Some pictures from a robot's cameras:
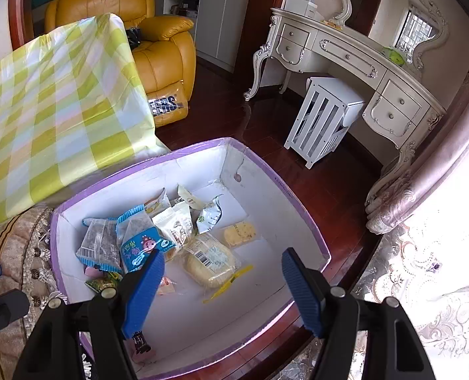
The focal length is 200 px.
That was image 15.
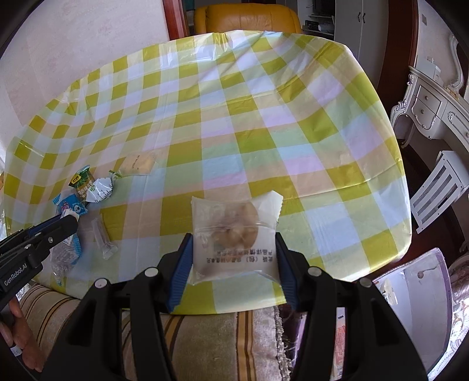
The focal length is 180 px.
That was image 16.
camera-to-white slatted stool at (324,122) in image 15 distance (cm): 94.3
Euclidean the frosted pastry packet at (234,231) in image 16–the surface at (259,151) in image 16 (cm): 18.2
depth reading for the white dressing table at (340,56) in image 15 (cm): 82.5
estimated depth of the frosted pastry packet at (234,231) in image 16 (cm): 10.2
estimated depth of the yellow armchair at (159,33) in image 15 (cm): 83.2
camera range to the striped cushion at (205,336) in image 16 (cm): 11.8
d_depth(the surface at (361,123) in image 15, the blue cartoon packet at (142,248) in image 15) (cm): 106.9
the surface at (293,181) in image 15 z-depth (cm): 109.9
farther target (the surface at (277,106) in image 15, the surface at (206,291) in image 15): surface at (277,106) in image 15
